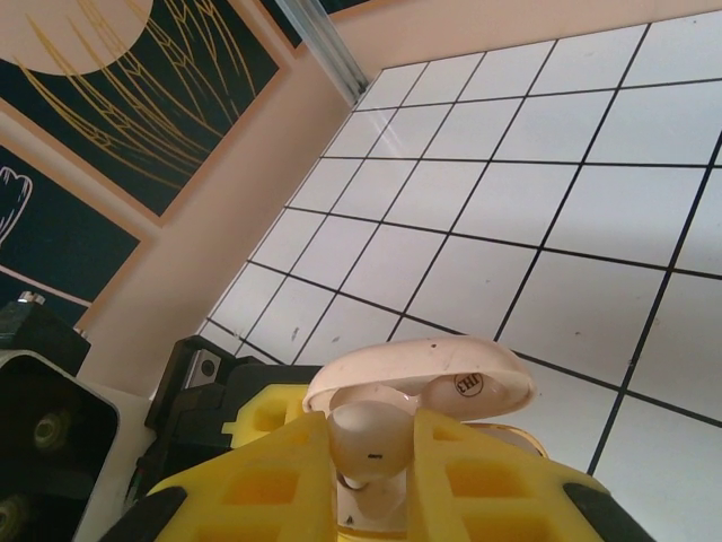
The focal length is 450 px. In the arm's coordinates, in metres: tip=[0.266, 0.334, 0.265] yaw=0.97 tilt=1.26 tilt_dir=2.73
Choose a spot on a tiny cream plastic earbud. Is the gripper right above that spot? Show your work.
Tiny cream plastic earbud: at (372, 431)
Where the gripper would land: (370, 440)
Gap right in the picture ≈ 0.005 m
Gap up in the picture ≈ -0.002 m
Picture right, in the arm's axes = (cos(yaw), sin(yaw)) = (cos(0.97), sin(0.97)) = (0.565, 0.825)
Picture up, in the arm's axes = (-sin(yaw), cos(yaw)) = (-0.825, 0.565)
Move = gap right × picture right + gap up × picture up = 0.005 × (0.565, 0.825) + (-0.002) × (-0.825, 0.565) = (0.004, 0.003) m
Goal = tip + move = (0.266, 0.334) + (0.004, 0.003) = (0.270, 0.337) m
Distance to move = √(0.004² + 0.003²) = 0.005 m
Lined up (within 0.02 m)? 0.005 < 0.02, so yes
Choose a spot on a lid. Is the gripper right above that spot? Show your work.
Lid: at (465, 378)
Where the gripper would land: (370, 440)
Gap right in the picture ≈ 0.020 m
Gap up in the picture ≈ 0.012 m
Picture right, in the arm's axes = (cos(yaw), sin(yaw)) = (cos(0.97), sin(0.97)) = (0.565, 0.825)
Picture up, in the arm's axes = (-sin(yaw), cos(yaw)) = (-0.825, 0.565)
Move = gap right × picture right + gap up × picture up = 0.020 × (0.565, 0.825) + 0.012 × (-0.825, 0.565) = (0.001, 0.023) m
Goal = tip + move = (0.266, 0.334) + (0.001, 0.023) = (0.267, 0.357) m
Distance to move = √(0.001² + 0.023²) = 0.023 m
Lined up (within 0.02 m)? 0.023 ≥ 0.02, so no
